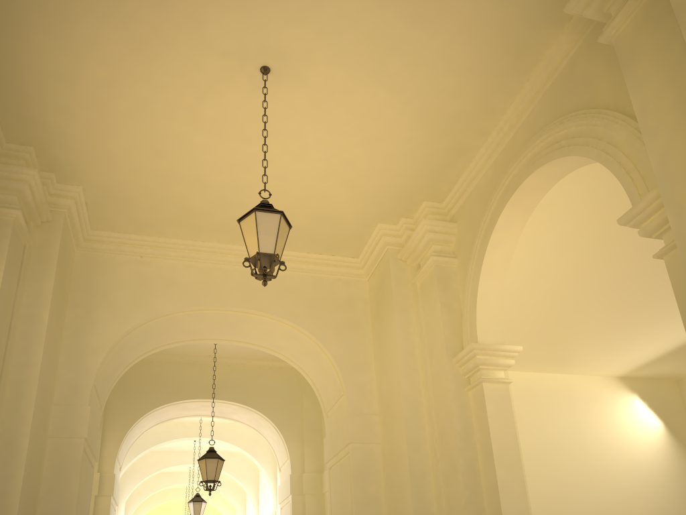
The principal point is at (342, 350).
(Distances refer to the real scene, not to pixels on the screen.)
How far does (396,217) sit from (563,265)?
11.7 feet

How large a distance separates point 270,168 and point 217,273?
216 cm

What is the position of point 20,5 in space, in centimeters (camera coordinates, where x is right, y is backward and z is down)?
(-291, -530, -312)

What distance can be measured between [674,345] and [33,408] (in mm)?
13811

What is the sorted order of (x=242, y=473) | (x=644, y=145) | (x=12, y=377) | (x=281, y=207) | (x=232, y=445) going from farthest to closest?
(x=242, y=473), (x=232, y=445), (x=281, y=207), (x=12, y=377), (x=644, y=145)

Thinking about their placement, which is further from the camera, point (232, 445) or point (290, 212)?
point (232, 445)

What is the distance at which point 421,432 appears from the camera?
7802 mm

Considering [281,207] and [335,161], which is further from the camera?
[281,207]

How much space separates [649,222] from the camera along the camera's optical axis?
4548 millimetres

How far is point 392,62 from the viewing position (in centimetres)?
608

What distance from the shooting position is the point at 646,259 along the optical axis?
10299 millimetres

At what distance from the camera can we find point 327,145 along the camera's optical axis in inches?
281

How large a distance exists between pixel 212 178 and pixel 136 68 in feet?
5.80

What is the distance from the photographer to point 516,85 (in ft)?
21.1

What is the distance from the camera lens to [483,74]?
20.6ft

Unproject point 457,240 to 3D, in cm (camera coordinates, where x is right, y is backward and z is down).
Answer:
(158, -804, -152)

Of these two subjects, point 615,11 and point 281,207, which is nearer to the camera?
point 615,11

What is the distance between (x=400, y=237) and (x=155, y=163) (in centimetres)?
362

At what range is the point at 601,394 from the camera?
15.8 meters

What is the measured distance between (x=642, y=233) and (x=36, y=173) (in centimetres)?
629

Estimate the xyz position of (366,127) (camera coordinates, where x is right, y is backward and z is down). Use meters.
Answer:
(0.27, -6.90, -2.63)

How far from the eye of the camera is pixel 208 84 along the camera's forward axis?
6.22m

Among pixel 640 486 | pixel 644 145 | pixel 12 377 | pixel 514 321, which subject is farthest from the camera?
pixel 640 486
